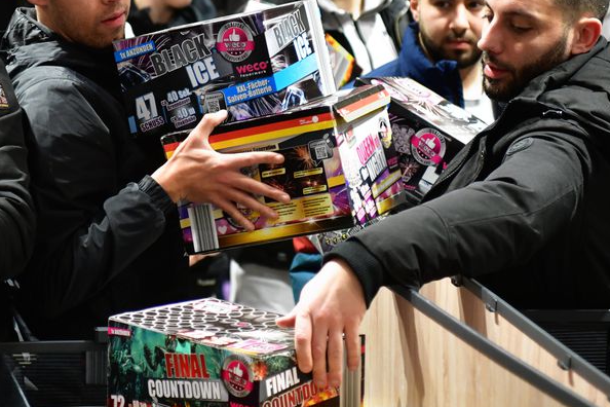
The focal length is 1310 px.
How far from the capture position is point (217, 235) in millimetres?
2506

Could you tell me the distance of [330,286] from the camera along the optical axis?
1.99m

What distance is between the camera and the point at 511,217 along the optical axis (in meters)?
2.19

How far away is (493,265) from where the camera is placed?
2185mm

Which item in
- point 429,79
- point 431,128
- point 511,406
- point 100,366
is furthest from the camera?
point 429,79

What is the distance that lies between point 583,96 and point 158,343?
1.01 meters

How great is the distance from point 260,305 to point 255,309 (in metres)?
2.08

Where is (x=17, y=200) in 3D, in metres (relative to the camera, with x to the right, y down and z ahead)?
(-0.53, 0.00, 2.38)

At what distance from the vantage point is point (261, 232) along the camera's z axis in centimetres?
247

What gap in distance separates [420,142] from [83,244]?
73 centimetres

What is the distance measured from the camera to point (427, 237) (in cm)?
210

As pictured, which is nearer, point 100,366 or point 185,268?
point 100,366

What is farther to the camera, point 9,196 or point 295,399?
point 9,196

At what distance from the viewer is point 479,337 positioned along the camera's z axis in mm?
1911

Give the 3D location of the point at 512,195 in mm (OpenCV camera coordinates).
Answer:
(347, -14, 2233)

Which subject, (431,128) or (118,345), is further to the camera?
(431,128)

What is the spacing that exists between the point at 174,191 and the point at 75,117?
0.30 metres

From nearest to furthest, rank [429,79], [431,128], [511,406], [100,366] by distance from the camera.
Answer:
1. [511,406]
2. [100,366]
3. [431,128]
4. [429,79]

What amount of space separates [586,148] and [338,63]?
1.40 meters

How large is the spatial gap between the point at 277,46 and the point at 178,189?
1.08 ft

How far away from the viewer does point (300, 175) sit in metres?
2.42

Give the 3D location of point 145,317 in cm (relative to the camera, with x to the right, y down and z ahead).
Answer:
(-26, 18, 209)

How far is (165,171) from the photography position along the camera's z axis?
8.15ft
